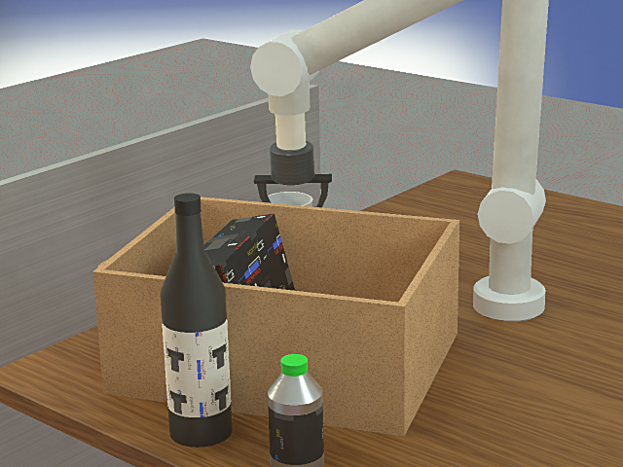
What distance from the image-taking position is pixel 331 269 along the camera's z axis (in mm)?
1819

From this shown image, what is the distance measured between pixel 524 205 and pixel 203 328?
1.752 ft

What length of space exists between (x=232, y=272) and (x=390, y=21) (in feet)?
1.378

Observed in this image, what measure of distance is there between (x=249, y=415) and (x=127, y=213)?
2.734 feet

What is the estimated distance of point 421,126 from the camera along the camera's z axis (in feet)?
19.861

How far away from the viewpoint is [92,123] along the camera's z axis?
624.3 cm

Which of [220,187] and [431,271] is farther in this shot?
[220,187]

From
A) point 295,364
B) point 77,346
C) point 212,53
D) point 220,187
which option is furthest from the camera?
point 212,53

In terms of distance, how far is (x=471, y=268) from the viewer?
2.028 meters

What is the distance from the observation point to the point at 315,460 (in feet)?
4.789

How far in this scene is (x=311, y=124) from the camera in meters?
2.695

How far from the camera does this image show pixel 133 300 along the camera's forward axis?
1.592 metres

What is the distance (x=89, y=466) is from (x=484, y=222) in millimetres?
1002

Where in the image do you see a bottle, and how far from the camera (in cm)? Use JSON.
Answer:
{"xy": [195, 337], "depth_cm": 147.2}

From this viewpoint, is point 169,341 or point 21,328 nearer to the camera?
point 169,341

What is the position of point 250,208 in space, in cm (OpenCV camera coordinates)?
(-8.7, -3.5, 182.6)

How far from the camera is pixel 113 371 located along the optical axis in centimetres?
164.0

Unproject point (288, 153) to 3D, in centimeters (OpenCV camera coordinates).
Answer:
(-3.4, -11.8, 188.2)
